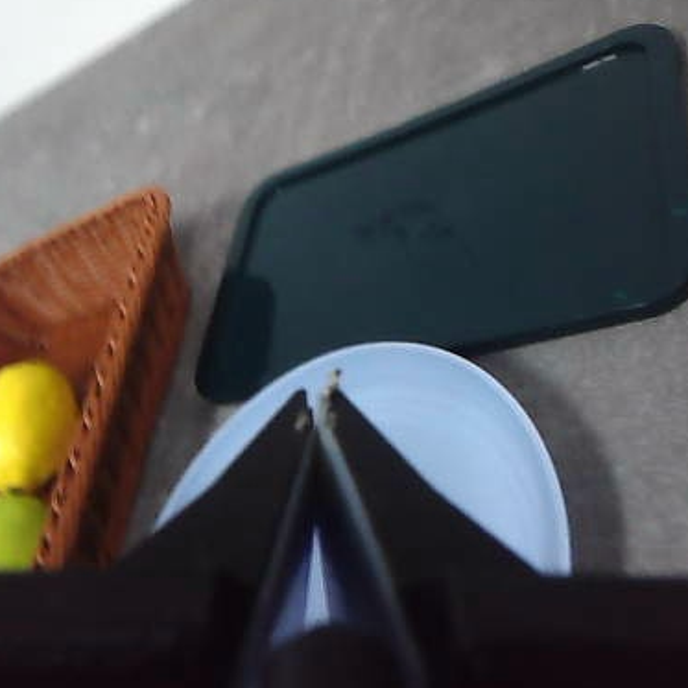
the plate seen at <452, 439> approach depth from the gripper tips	18.1 cm
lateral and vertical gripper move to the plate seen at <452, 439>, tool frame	Right 5.4 cm and down 12.1 cm
